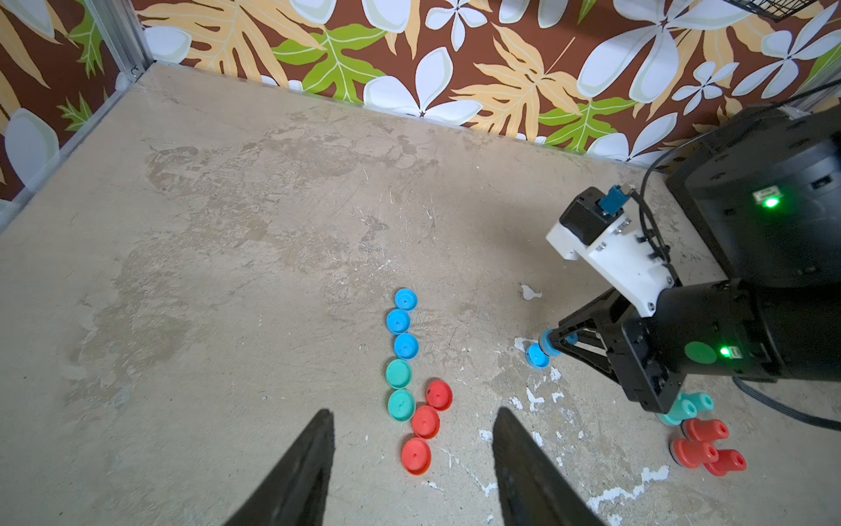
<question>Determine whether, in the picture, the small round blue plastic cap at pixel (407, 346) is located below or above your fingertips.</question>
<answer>above</answer>
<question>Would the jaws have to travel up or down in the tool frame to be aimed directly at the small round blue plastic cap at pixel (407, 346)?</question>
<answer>down</answer>
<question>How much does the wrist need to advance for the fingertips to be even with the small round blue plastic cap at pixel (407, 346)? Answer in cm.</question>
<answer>17.7 cm</answer>
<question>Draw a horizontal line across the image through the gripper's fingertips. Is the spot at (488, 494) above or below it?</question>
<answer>below</answer>
